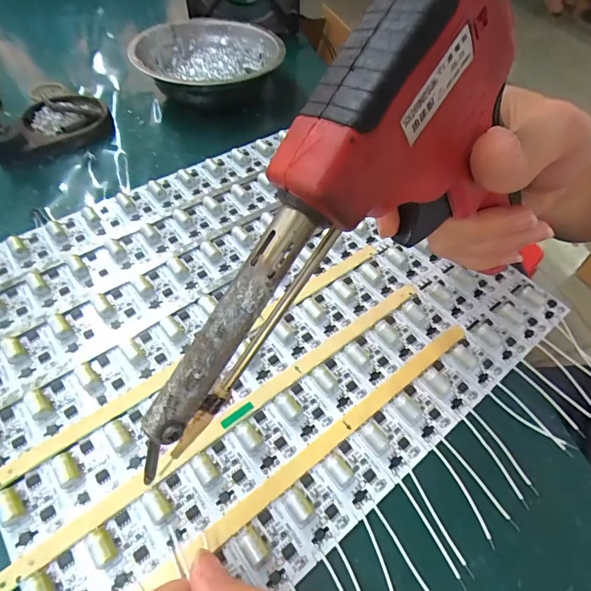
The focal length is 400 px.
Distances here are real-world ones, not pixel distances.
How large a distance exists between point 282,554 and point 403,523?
0.05m

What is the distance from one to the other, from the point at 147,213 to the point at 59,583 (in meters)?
0.20

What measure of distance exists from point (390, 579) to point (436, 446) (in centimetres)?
5.8

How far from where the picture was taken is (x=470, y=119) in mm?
138

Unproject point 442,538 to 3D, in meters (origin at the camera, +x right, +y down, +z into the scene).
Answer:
(0.060, 0.099, 0.163)

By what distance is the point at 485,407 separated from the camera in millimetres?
202

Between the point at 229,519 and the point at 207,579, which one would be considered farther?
the point at 229,519

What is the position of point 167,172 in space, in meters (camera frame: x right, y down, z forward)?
(-0.095, -0.092, 0.299)

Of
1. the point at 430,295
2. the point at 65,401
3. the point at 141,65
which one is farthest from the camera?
the point at 141,65

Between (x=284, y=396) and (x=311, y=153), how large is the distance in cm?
11.7

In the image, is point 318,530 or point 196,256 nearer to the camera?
point 318,530

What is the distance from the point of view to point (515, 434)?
0.638 ft

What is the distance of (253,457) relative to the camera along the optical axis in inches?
7.09

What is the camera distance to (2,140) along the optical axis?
29.1cm

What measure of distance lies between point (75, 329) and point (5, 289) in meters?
0.05

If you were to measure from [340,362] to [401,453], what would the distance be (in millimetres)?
52

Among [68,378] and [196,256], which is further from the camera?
[196,256]

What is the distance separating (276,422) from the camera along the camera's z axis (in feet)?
0.62

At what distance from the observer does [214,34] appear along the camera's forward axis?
397mm

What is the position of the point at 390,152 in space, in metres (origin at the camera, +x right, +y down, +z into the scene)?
(0.028, -0.042, 0.118)

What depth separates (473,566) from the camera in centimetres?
16.3

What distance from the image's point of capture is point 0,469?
0.17 m

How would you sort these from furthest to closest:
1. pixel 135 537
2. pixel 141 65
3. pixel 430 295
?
pixel 141 65 > pixel 430 295 > pixel 135 537
